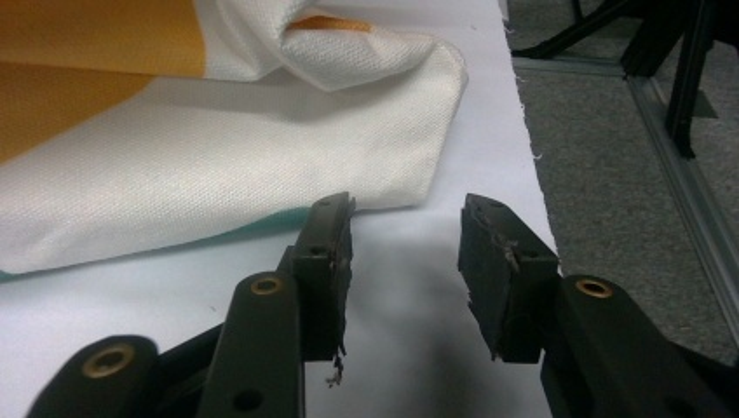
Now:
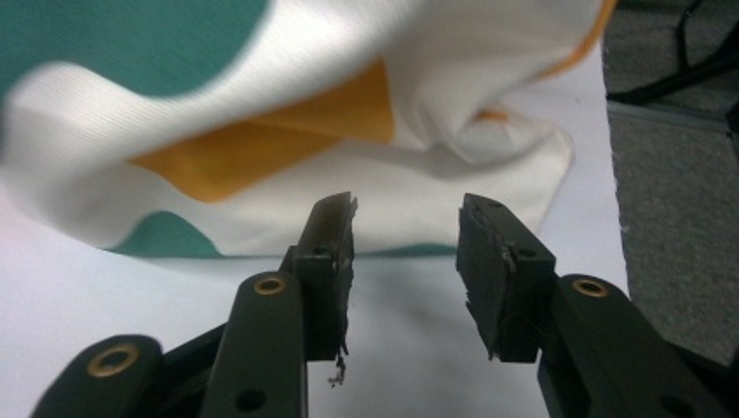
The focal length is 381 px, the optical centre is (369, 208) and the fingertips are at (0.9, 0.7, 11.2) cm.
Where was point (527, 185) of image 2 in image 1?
[413, 116]
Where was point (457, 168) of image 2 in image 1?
[321, 106]
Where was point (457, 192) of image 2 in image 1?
[324, 137]
